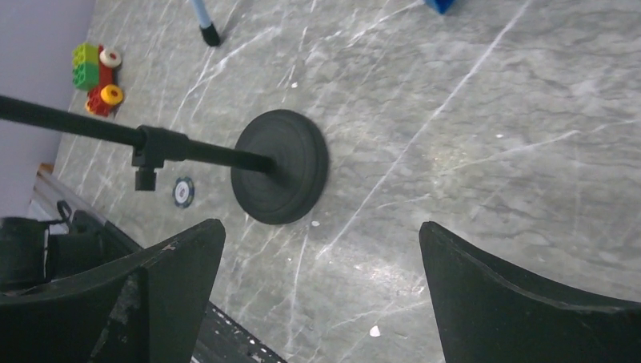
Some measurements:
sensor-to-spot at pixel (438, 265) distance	12 cm
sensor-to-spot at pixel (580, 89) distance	22 cm
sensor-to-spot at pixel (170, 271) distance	10 cm
